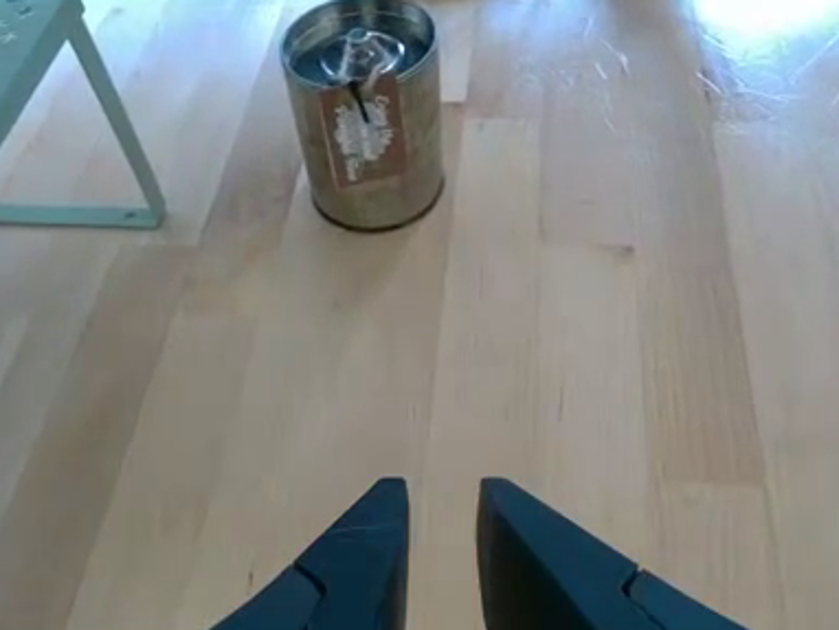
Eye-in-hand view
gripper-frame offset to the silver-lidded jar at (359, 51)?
1.8cm to the left, 8.8cm up, 26.3cm forward
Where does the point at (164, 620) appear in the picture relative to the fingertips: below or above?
Below
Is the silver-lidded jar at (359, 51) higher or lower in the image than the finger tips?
Higher
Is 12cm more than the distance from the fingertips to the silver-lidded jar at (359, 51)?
No
